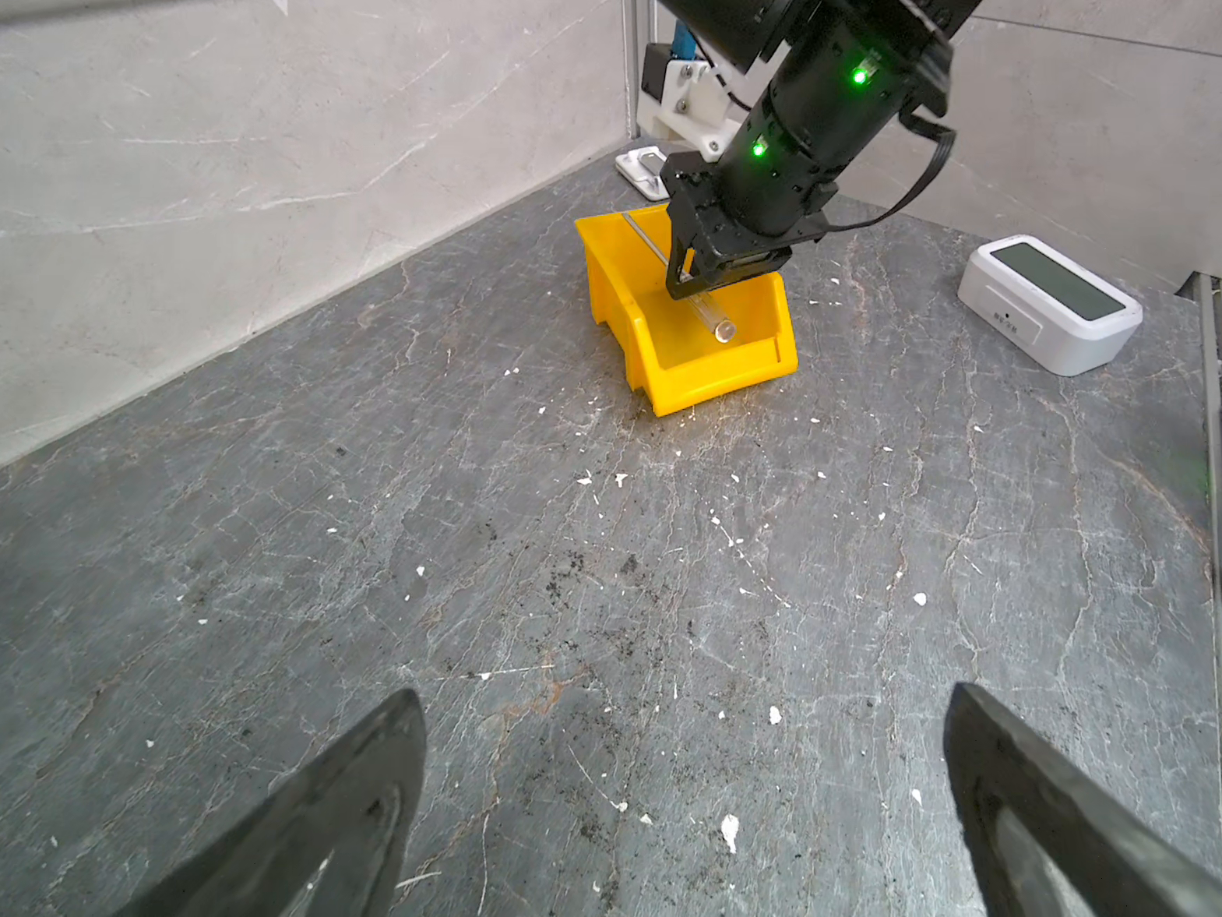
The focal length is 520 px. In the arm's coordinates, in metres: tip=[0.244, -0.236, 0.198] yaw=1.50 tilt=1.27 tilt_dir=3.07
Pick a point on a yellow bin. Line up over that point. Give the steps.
Yellow bin: pixel (741, 366)
Spot straight below the gripper: (685, 891)
Offset right in the image ≈ 0.044 m
Offset up in the image ≈ 0.292 m
Image right, in the arm's axes = (cos(yaw), sin(yaw)) = (cos(1.50), sin(1.50)) = (0.071, 0.997)
Image up, in the arm's axes = (-sin(yaw), cos(yaw)) = (-0.997, 0.071)
Move = offset right × image right + offset up × image up = 0.044 × (0.071, 0.997) + 0.292 × (-0.997, 0.071) = (-0.288, 0.065) m
Target = tip + move = (0.244, -0.236) + (-0.288, 0.065) = (-0.044, -0.171) m
Length of the move = √((-0.288)² + 0.065²) = 0.295 m
Lined up before moving (within 0.02 m)? 0.295 ≥ 0.02, so no
